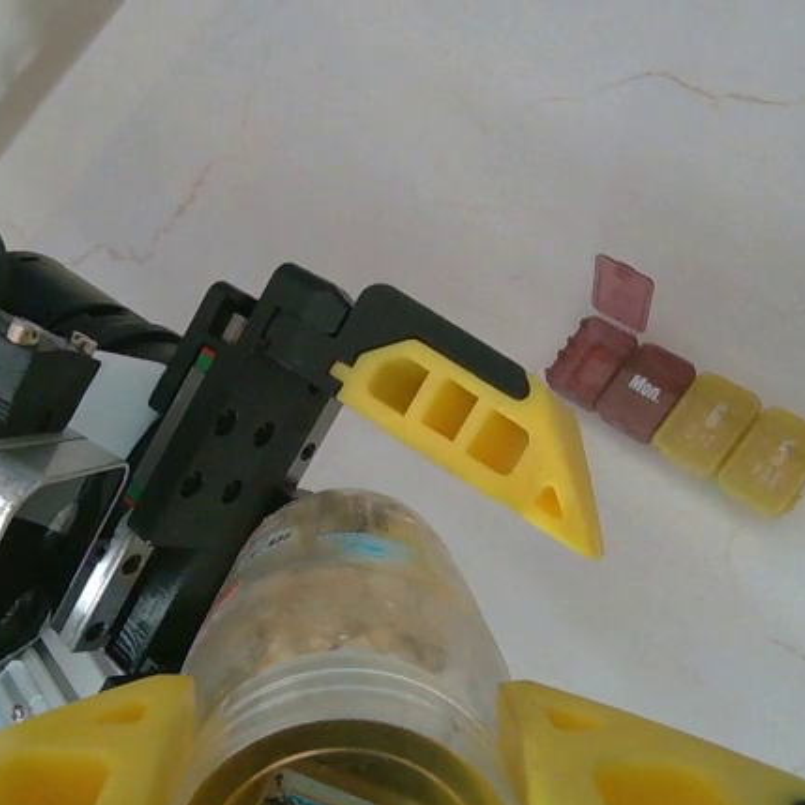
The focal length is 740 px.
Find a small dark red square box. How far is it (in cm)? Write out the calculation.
Pixel: (653, 376)
Opposite edges: (618, 429), (670, 354)
Span in pixels = √((670 − 618)² + (429 − 354)²) = 91 px
Actual span ≈ 4.0 cm
Depth = focal length × actual span ÷ span in pixels = 740 × 4.0 ÷ 91 = 32.5 cm
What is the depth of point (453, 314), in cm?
39.6
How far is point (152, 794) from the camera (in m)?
0.07
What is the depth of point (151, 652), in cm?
18.9
